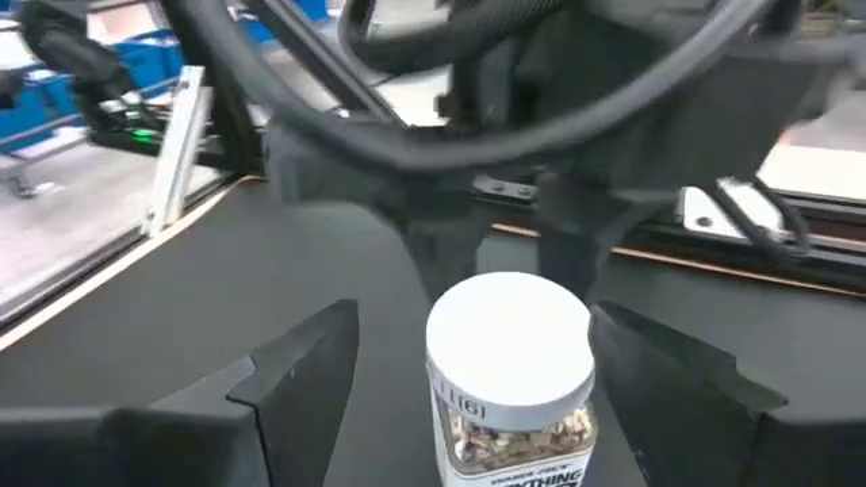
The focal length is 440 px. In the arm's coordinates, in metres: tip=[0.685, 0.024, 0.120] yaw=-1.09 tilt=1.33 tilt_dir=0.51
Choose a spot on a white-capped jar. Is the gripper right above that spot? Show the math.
White-capped jar: pixel (509, 353)
Where the gripper would land: (477, 328)
Error right in the picture: about 0.007 m
Error up in the picture: about -0.008 m
Picture right, in the arm's axes = (cos(yaw), sin(yaw)) = (cos(-1.09), sin(-1.09)) = (0.462, -0.887)
Picture up, in the arm's axes = (-sin(yaw), cos(yaw)) = (0.887, 0.462)
Move = error right * picture right + error up * picture up = 0.007 * (0.462, -0.887) + (-0.008) * (0.887, 0.462) = (-0.004, -0.010) m
Target = tip + move = (0.685, 0.024) + (-0.004, -0.010) = (0.681, 0.014) m
Distance to move = sqrt((-0.004)^2 + (-0.010)^2) = 0.011 m
Lined up (within 0.02 m)? 0.011 < 0.02, so yes
